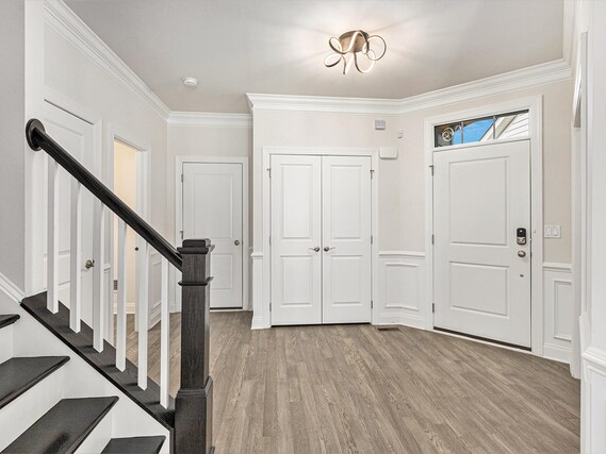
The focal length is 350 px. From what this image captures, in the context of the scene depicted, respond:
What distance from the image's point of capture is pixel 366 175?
4.00 m

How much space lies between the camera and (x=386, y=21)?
2.38 meters

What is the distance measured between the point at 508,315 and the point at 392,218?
152 cm

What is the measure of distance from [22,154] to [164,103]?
2.72 m

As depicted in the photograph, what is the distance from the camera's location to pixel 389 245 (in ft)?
13.2

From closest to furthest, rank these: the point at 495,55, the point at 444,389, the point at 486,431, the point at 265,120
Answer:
the point at 486,431 → the point at 444,389 → the point at 495,55 → the point at 265,120

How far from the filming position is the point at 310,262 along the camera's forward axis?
3.95m

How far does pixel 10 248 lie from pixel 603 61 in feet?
8.19

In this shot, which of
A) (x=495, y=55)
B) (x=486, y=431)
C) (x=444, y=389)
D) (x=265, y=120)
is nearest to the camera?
(x=486, y=431)

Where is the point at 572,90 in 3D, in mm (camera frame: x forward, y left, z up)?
(2951, -2310, 1168)

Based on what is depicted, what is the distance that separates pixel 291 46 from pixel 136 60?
53.4 inches

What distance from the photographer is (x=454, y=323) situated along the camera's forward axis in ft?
11.9

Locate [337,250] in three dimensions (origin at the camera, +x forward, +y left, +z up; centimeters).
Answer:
(398, -39, -27)

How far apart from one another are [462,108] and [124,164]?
13.4 feet

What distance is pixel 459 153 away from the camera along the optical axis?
356cm

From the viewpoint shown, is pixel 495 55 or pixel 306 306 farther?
pixel 306 306

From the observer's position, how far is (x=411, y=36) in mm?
2572

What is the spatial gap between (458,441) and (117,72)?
3.70 metres

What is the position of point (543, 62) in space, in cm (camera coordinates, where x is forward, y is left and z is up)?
(298, -208, 143)

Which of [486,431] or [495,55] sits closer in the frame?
[486,431]

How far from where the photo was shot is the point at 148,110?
378 cm

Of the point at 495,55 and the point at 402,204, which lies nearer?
the point at 495,55

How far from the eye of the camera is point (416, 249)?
12.9ft
